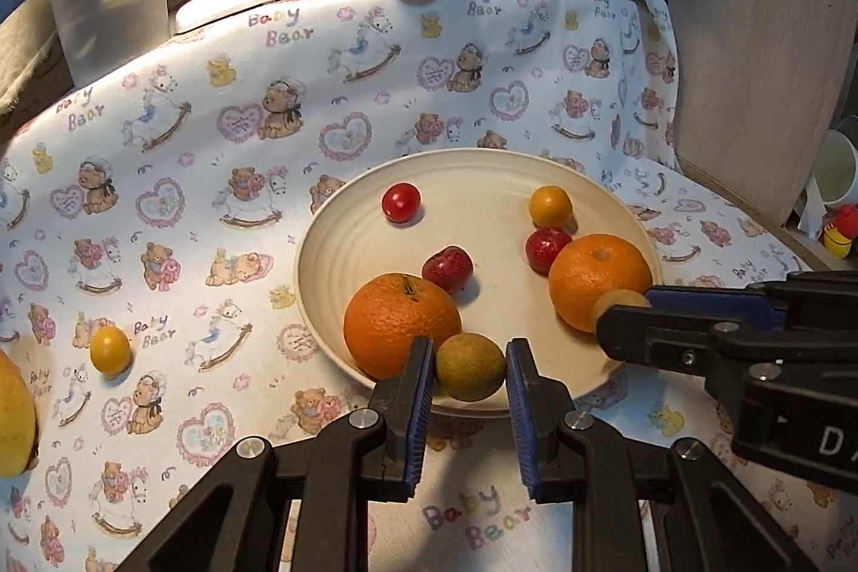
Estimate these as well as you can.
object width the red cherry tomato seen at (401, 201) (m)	0.025
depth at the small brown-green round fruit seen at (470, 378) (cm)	11.0
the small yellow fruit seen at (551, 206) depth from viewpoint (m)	0.221
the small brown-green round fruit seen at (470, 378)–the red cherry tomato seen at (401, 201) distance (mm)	143
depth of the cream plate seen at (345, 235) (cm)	21.6
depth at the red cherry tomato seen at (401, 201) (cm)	22.8
